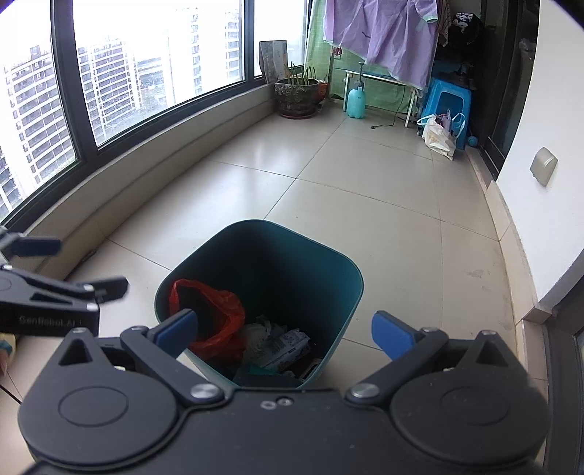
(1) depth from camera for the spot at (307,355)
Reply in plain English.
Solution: The spot at (307,355) appears at a camera distance of 54.2 centimeters.
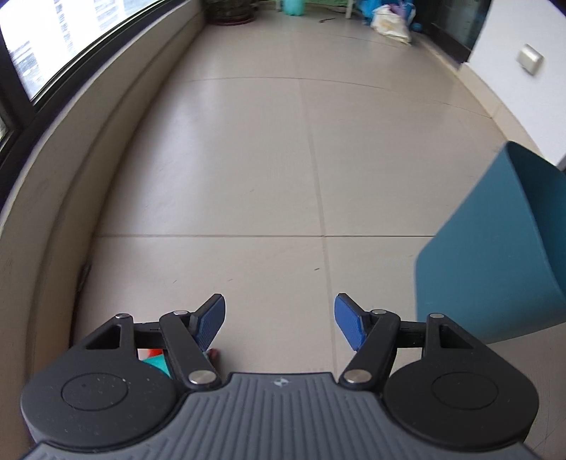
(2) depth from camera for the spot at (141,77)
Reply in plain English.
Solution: The spot at (141,77) appears at a camera distance of 58.7 centimeters.
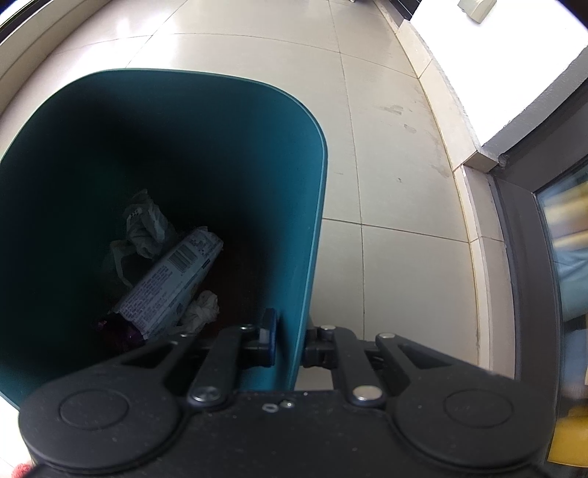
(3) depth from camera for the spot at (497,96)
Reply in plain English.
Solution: The spot at (497,96) appears at a camera distance of 40.7 centimeters.
